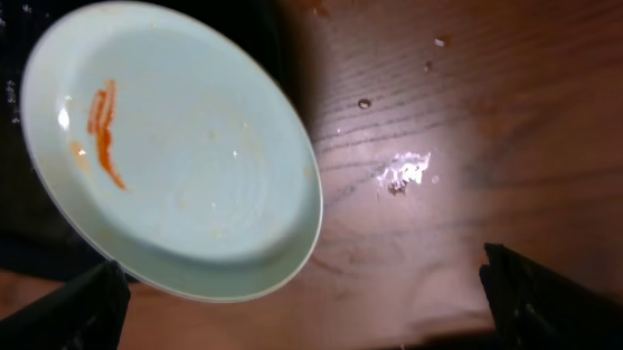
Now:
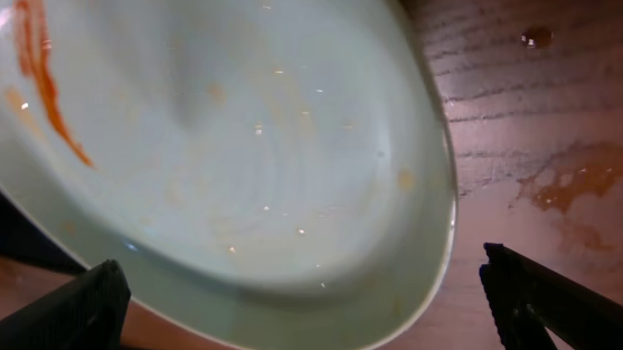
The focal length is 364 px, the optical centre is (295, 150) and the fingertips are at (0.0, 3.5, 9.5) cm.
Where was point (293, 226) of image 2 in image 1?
[255, 211]
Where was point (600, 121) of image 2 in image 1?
[404, 141]
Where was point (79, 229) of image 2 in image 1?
[112, 237]
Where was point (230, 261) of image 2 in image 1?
[217, 242]
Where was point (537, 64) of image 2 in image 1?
[368, 115]
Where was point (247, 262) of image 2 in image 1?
[229, 242]
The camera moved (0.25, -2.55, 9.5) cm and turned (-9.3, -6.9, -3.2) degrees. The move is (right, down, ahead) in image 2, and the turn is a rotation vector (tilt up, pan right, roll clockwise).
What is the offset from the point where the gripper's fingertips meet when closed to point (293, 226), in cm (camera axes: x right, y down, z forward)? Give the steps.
Same point in image 1: (255, 211)
Lens distortion: small
With the camera's turn undone = (255, 211) rotated by (9.3, 6.9, 3.2) degrees = (298, 150)
Parallax in y = 150 − 226 = -76 px
Pixels from centre = 150 − 150 = 0 px
Depth = (focal length × move down − pixels from centre × move ahead) ÷ parallax = (364 × (-2.55) − 0 × 9.5) ÷ (-76) = (-928.2 − 0) ÷ (-76) = -928.2 ÷ (-76) = 12.2 cm
Right of the camera = (x − centre x) × depth ÷ focal length = (293 − 295) × 12.2 ÷ 364 = -0.1 cm
Down from the camera = (y − centre y) × depth ÷ focal length = (226 − 150) × 12.2 ÷ 364 = 2.5 cm
From the fingertips = (right, down, depth) − fingertips = (-0.1, 2.5, 12.2) − (0.0, 3.5, 9.5) = (-0.1, -1.0, 2.7) cm
If I closed now, would that point be between the fingertips? no
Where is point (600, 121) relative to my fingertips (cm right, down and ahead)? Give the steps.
Same point in image 1: (404, 141)
Lens distortion: small
With the camera's turn undone = (404, 141) rotated by (9.3, 6.9, 3.2) degrees = (458, 87)
Parallax in x = 458 − 600 = -142 px
Pixels from centre = 458 − 295 = 163 px
Depth = (focal length × move right − pixels from centre × move ahead) ÷ parallax = (364 × 0.25 − 163 × 9.5) ÷ (-142) = (91 − 1548.5) ÷ (-142) = -1457.5 ÷ (-142) = 10.3 cm
Right of the camera = (x − centre x) × depth ÷ focal length = (600 − 295) × 10.3 ÷ 364 = 8.6 cm
Down from the camera = (y − centre y) × depth ÷ focal length = (121 − 150) × 10.3 ÷ 364 = -0.8 cm
From the fingertips = (right, down, depth) − fingertips = (8.6, -0.8, 10.3) − (0.0, 3.5, 9.5) = (8.6, -4.3, 0.8) cm
If I closed now, would that point be between the fingertips? no
